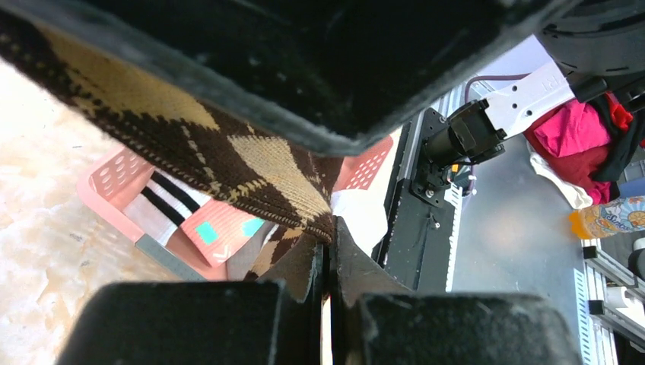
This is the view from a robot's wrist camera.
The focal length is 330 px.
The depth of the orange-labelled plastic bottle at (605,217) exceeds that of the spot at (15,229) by 16in.
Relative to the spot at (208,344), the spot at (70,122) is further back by 12in.
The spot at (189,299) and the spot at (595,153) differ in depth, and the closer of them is the spot at (189,299).
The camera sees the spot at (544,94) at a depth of 15in.
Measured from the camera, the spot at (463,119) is 19in away.
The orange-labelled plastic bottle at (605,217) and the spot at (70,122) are 36in apart.
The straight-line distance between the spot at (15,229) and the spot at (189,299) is 14in.
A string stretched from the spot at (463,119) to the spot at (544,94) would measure 4in.
